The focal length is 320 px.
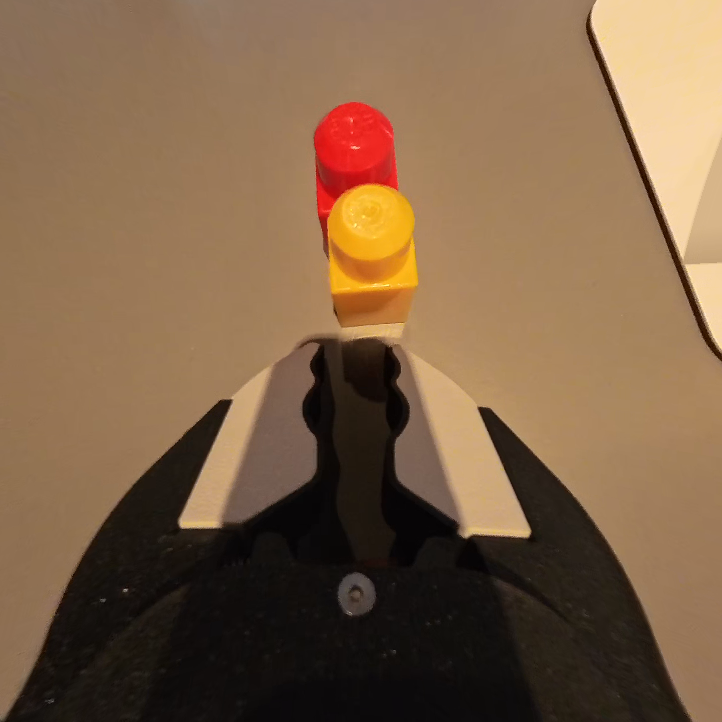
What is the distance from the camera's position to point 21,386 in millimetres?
153

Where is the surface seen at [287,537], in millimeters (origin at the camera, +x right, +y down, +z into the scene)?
(-16, 40, 71)

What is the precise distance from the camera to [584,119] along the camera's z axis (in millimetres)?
171

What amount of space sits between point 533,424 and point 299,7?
26.8 cm

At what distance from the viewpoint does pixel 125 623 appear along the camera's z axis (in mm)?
47

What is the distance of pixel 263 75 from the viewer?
0.187 metres

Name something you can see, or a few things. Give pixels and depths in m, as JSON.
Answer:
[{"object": "red one-stud block", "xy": [354, 154], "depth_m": 0.108}, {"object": "white board", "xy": [676, 150], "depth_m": 0.161}, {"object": "yellow one-stud block", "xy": [371, 258], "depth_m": 0.101}]

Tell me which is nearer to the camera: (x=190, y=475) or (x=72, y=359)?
(x=190, y=475)

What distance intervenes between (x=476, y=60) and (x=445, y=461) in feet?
0.722

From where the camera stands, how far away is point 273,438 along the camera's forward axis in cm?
8.1

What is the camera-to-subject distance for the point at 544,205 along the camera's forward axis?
162 mm

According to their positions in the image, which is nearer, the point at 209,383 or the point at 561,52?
the point at 209,383

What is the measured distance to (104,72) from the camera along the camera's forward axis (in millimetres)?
193

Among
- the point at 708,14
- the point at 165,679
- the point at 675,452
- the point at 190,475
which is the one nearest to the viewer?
the point at 165,679

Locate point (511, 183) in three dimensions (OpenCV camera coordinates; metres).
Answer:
(0.075, -0.089, 0.165)

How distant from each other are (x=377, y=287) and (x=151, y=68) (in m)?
0.211

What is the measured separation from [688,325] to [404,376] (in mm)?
137

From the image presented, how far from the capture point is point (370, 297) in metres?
0.119
